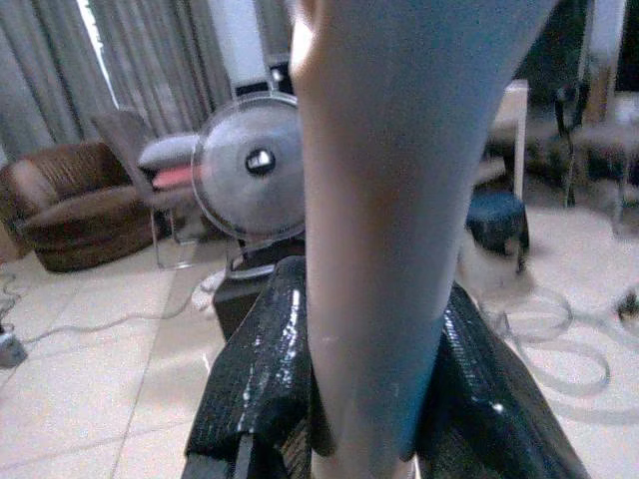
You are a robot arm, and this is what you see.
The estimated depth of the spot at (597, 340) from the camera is 42.2 inches.
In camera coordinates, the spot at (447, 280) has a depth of 2.2 inches.
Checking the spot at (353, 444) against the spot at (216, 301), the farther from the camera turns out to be the spot at (216, 301).
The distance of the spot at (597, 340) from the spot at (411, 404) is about 49.7 inches.
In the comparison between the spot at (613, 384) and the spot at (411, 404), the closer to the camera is the spot at (411, 404).
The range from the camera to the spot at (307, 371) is 2.3 inches.
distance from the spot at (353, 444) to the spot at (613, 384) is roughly 45.7 inches
